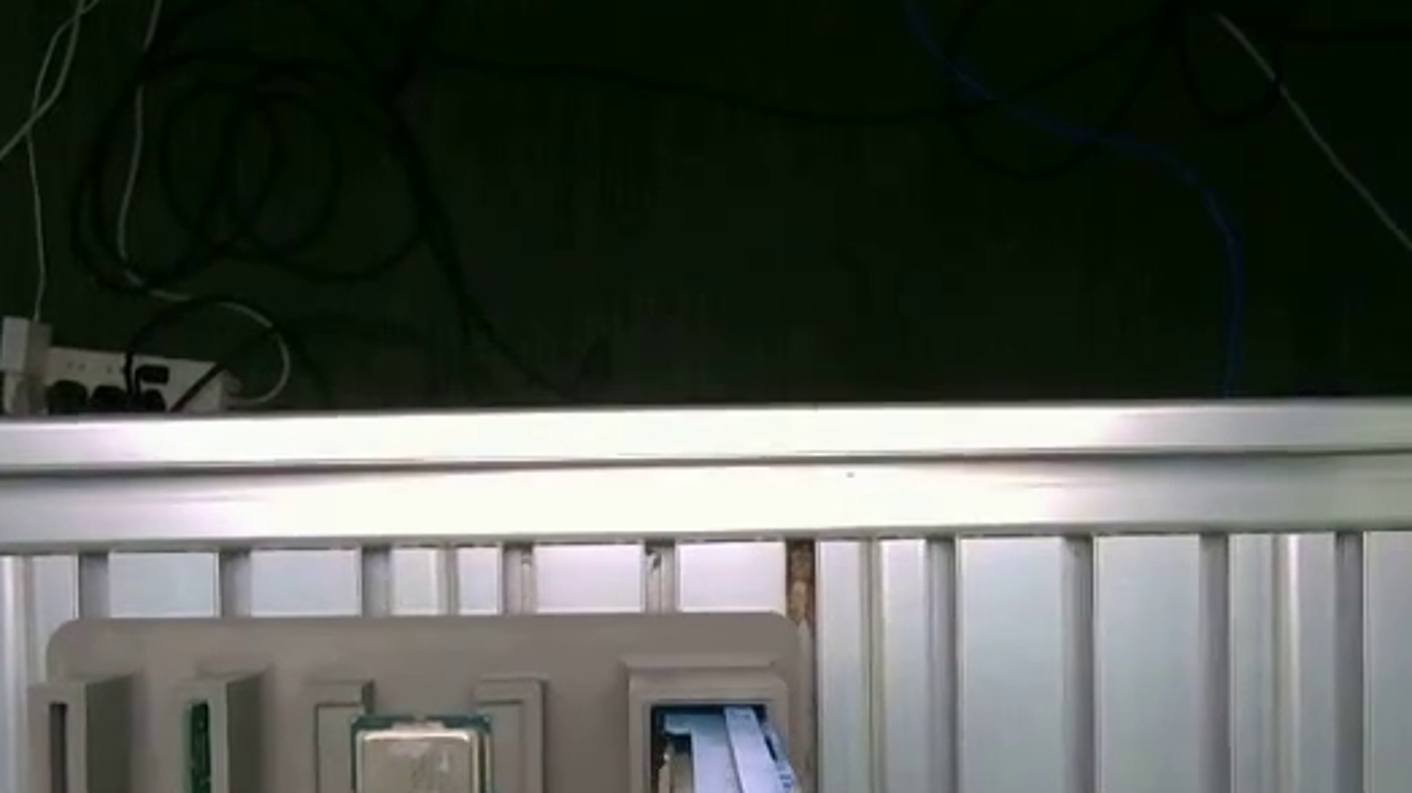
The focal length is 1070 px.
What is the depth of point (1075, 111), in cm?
113.7
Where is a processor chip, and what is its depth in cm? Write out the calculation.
Pixel: (422, 780)
Endpoints: (355, 786), (487, 786)
Apparent size = 487 - 355 = 132 px
True size ≈ 3.5 cm
Depth = focal length * true size / apparent size = 1070 * 3.5 / 132 = 28.4 cm
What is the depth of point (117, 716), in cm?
28.1
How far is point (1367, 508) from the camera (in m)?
0.306
